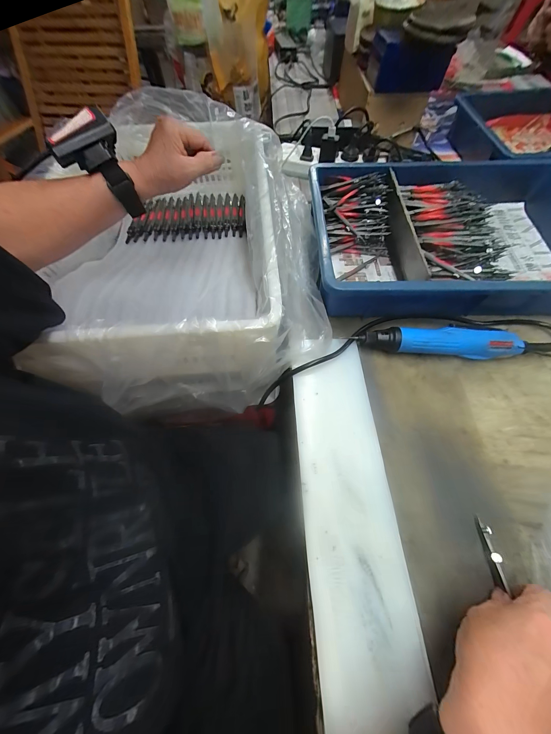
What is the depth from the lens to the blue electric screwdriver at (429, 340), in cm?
35.6
